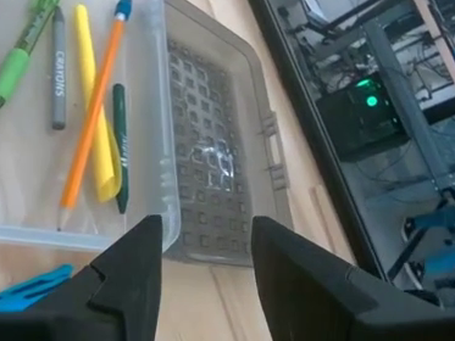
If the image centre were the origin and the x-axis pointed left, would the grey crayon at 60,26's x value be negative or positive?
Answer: positive
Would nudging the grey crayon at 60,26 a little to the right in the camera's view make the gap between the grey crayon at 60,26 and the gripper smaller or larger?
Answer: smaller
